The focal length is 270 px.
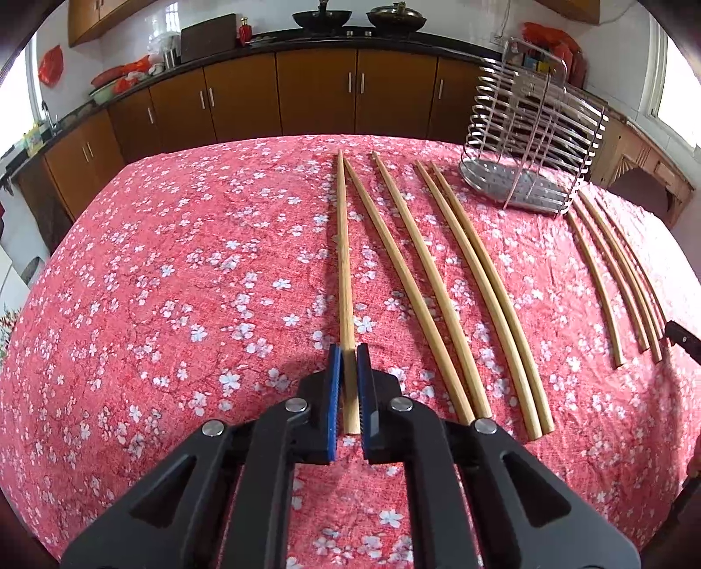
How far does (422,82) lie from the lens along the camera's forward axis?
98.9 cm

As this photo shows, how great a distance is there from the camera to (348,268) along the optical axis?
0.163 metres

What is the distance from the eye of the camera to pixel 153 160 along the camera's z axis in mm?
286

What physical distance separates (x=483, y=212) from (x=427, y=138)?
127.7cm

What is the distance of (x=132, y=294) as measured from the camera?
5.86 inches

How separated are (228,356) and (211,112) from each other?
1481 mm

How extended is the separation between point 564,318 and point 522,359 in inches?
2.37

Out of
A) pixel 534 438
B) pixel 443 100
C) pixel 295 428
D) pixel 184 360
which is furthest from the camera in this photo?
pixel 443 100

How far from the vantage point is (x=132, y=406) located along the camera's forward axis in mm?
102

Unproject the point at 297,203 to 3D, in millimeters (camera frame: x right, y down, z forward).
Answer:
(-43, -66, 211)

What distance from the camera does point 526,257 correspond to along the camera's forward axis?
18.2 centimetres

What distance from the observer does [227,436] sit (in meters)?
0.066

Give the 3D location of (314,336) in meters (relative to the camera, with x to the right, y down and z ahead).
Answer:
(-0.018, 0.027, 0.138)

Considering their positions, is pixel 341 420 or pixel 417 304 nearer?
pixel 341 420

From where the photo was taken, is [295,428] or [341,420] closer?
[295,428]

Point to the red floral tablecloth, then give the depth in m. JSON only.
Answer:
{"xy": [175, 285], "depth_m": 0.156}

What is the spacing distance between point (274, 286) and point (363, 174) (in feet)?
0.483

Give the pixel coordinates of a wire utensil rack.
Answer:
(535, 131)

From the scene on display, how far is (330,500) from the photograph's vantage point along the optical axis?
0.088m
